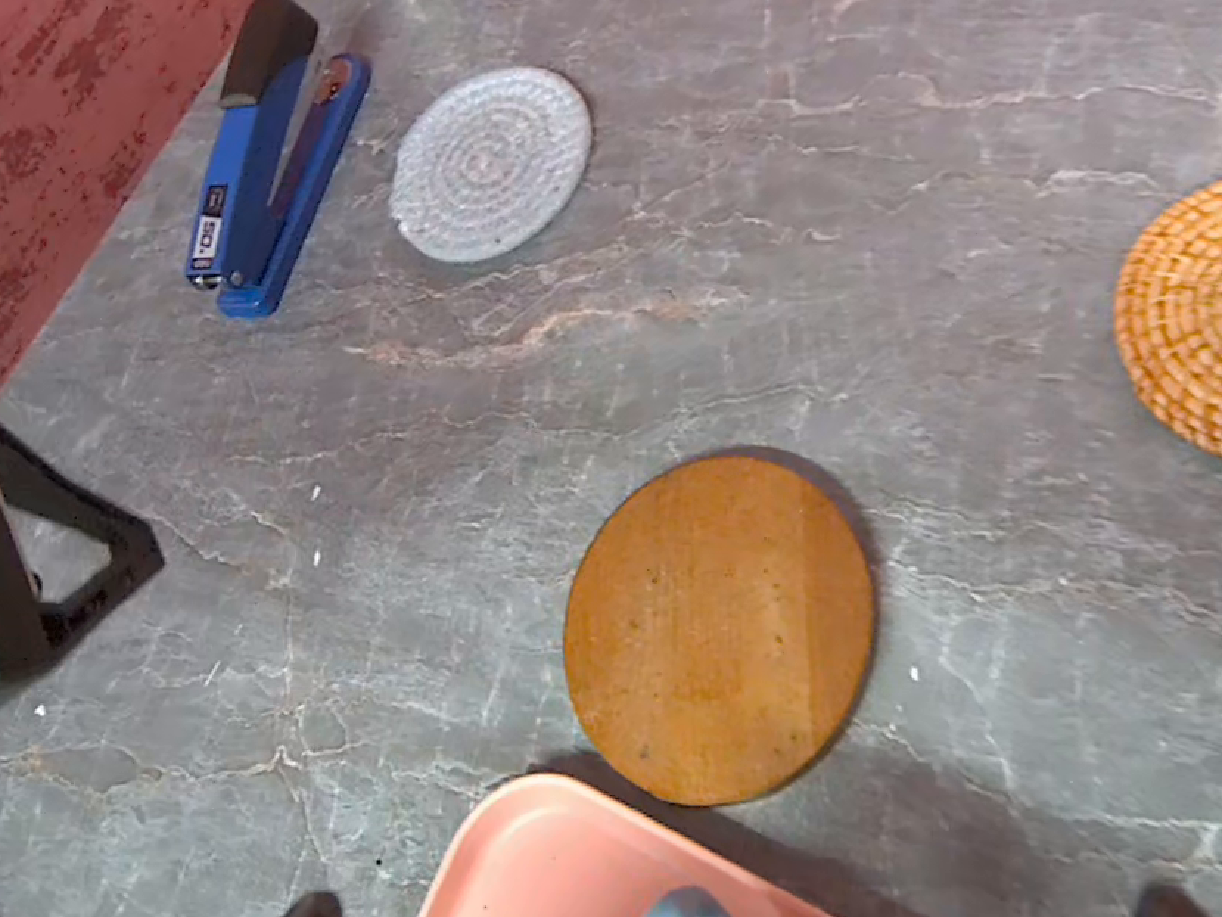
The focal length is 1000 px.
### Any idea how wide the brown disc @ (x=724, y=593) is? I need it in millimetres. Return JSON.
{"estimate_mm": 106}

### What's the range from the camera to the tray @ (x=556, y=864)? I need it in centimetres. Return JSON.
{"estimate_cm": 32.1}

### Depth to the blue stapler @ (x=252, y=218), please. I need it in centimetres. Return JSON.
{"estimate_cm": 47.7}

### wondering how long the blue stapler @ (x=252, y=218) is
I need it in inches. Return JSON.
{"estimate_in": 5.6}

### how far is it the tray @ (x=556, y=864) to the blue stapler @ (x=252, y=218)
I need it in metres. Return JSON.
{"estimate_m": 0.320}

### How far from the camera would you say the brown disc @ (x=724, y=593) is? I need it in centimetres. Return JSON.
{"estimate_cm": 33.6}

